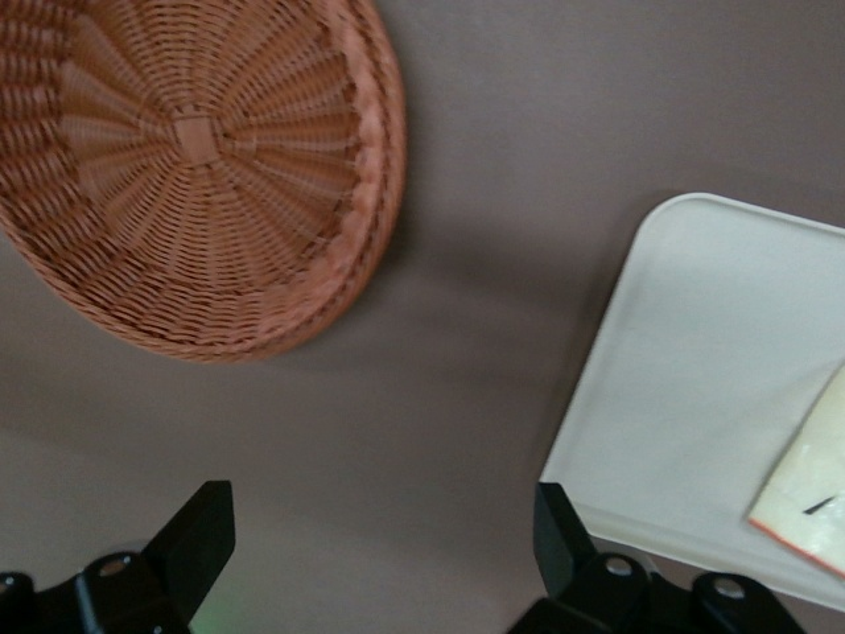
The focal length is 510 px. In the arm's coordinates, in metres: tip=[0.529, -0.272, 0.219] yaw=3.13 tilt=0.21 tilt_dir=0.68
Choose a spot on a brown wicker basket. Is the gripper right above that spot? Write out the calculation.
Brown wicker basket: pixel (203, 151)
Spot straight below the gripper: (457, 307)
Offset right in the picture: about -0.176 m
Offset up in the picture: about 0.109 m
Picture right, in the arm's axes = (cos(yaw), sin(yaw)) = (cos(3.13), sin(3.13)) = (-1.000, 0.012)
Picture up, in the arm's axes = (-sin(yaw), cos(yaw)) = (-0.012, -1.000)
Move = offset right * picture right + offset up * picture up = -0.176 * (-1.000, 0.012) + 0.109 * (-0.012, -1.000) = (0.175, -0.111) m
Goal = tip + move = (0.529, -0.272) + (0.175, -0.111) = (0.704, -0.383) m
Length of the move = sqrt(0.175^2 + (-0.111)^2) = 0.207 m
Lined up (within 0.02 m)? 0.207 >= 0.02, so no
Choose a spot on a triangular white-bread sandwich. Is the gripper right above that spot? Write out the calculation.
Triangular white-bread sandwich: pixel (799, 507)
Spot straight below the gripper: (457, 307)
Offset right in the picture: about 0.255 m
Offset up in the picture: about -0.145 m
Picture right, in the arm's axes = (cos(yaw), sin(yaw)) = (cos(3.13), sin(3.13)) = (-1.000, 0.012)
Picture up, in the arm's axes = (-sin(yaw), cos(yaw)) = (-0.012, -1.000)
Move = offset right * picture right + offset up * picture up = 0.255 * (-1.000, 0.012) + (-0.145) * (-0.012, -1.000) = (-0.253, 0.148) m
Goal = tip + move = (0.529, -0.272) + (-0.253, 0.148) = (0.276, -0.124) m
Length of the move = sqrt((-0.253)^2 + 0.148^2) = 0.293 m
Lined up (within 0.02 m)? 0.293 >= 0.02, so no
